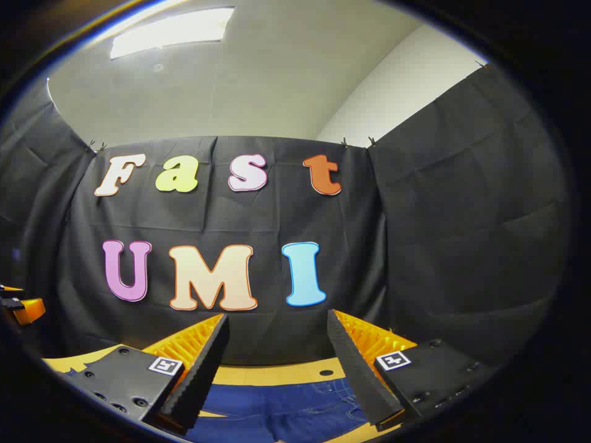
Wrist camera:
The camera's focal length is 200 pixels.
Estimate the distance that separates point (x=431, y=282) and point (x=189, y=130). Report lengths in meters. 3.251 metres
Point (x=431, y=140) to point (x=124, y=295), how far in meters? 1.703 metres
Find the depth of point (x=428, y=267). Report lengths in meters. 0.733 metres
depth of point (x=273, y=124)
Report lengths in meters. 2.593 metres
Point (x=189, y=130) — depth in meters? 2.307 metres
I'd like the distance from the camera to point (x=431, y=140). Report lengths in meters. 0.759 metres
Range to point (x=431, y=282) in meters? 0.699 metres
